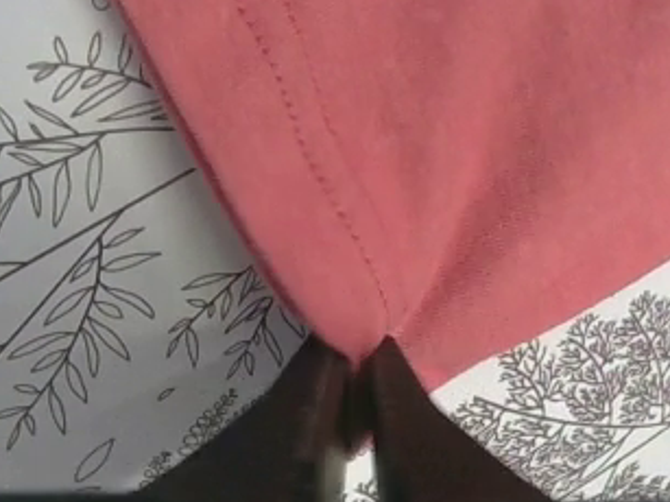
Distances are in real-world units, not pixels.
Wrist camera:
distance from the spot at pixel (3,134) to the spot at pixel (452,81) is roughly 6.9 cm
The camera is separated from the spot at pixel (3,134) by 11.7 cm.
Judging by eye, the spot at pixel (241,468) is 8.6 cm from the camera.
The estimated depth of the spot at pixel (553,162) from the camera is 15.2 cm.
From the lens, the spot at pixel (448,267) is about 15.1 cm away.
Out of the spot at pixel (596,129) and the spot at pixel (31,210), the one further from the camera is the spot at pixel (596,129).
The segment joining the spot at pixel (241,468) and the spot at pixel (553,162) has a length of 9.0 cm.
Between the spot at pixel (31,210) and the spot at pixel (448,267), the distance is 7.0 cm.
